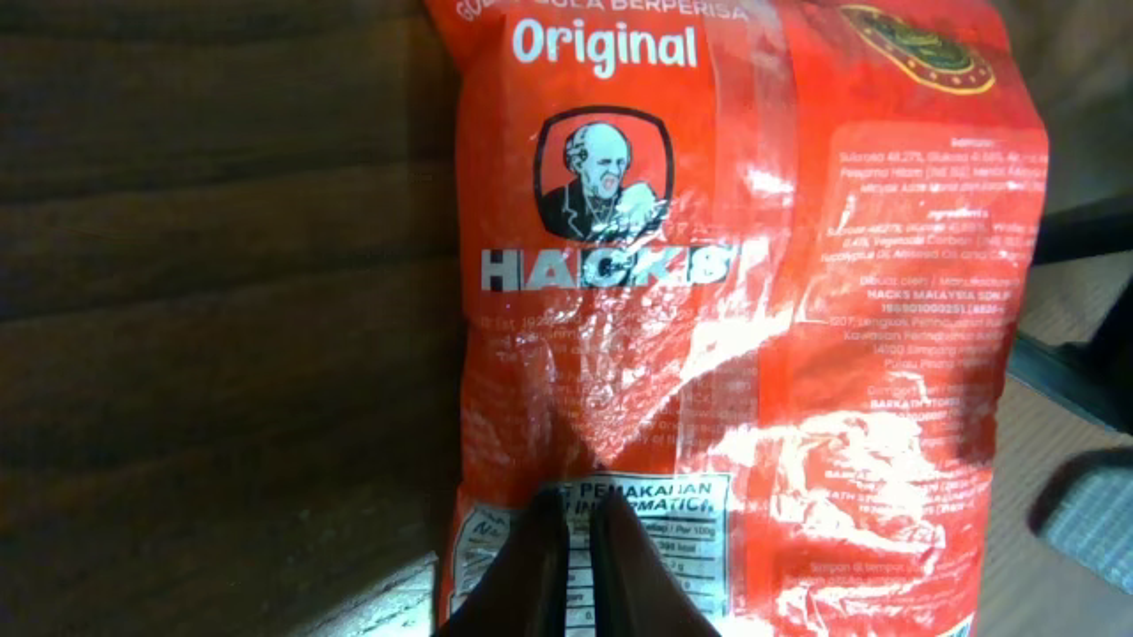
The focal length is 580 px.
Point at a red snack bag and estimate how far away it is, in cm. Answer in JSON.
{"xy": [753, 165], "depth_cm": 8.3}
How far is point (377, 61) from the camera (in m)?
0.08
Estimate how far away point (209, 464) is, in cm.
7.9
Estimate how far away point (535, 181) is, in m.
0.08
